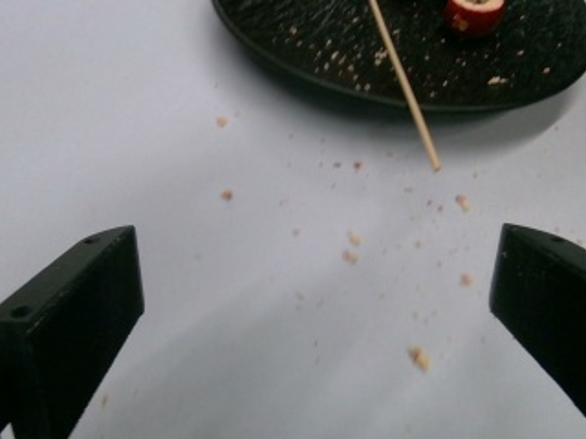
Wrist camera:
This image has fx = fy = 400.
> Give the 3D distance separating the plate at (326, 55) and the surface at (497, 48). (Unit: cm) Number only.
9.5
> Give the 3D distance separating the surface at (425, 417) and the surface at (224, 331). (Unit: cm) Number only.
6.8
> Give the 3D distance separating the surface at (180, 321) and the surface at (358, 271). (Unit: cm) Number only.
6.6
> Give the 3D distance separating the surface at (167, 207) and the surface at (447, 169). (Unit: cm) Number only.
12.2
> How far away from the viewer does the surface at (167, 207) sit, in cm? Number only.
15.5
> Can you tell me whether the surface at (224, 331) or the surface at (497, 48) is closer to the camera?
surface at (224, 331)
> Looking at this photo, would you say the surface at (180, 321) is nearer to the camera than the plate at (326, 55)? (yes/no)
yes
